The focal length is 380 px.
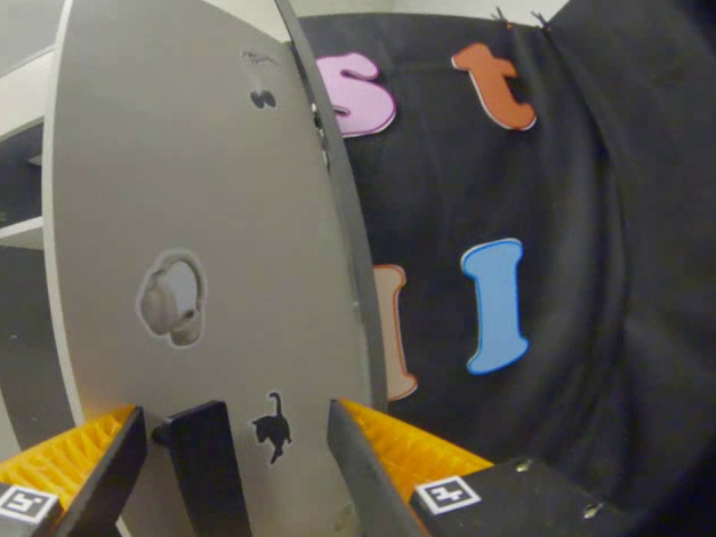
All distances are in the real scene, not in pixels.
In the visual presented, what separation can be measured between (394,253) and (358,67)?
1.467ft

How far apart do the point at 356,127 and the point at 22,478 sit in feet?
2.412

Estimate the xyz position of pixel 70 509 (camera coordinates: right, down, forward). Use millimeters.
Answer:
(-62, 72, 51)

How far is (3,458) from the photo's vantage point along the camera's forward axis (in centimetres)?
23.8

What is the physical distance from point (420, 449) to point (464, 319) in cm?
62.1

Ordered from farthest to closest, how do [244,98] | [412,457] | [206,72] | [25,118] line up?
[25,118] > [244,98] > [206,72] > [412,457]

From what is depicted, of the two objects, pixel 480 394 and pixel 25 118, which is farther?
pixel 480 394

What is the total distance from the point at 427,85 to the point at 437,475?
80.2cm

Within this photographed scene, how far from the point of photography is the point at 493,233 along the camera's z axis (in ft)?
2.314

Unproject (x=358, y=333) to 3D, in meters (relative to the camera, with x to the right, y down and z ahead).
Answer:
(0.002, 0.063, 0.316)

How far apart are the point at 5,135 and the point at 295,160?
0.411m

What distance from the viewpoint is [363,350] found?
12.42 inches

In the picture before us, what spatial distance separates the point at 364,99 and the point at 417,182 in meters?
0.216

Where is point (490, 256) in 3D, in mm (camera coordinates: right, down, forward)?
(269, -24, 704)

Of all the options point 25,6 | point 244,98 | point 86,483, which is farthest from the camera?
point 25,6

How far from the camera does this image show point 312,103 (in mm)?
323

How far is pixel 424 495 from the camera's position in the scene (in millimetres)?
77

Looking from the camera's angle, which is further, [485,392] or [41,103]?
[485,392]

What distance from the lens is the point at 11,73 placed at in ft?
0.923

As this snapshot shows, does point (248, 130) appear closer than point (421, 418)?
Yes

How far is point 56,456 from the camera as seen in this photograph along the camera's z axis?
71 mm

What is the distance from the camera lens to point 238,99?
0.227 metres

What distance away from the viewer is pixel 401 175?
2.248 ft
